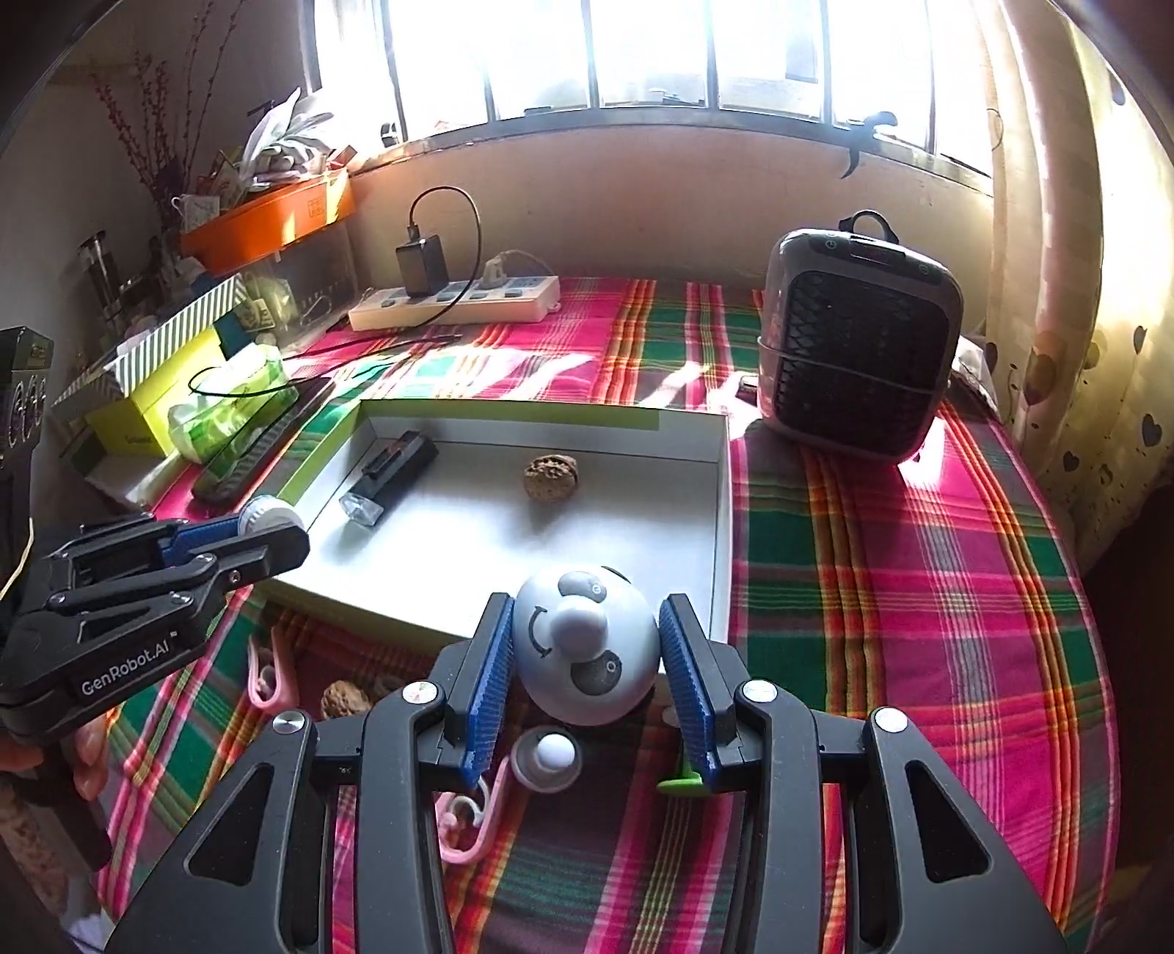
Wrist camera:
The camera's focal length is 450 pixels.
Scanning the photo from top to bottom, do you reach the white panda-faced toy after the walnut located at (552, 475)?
yes
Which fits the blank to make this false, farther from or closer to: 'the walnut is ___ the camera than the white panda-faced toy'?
closer to
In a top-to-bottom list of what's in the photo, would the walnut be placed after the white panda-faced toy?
no
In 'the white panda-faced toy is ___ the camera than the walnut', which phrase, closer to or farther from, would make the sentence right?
closer to
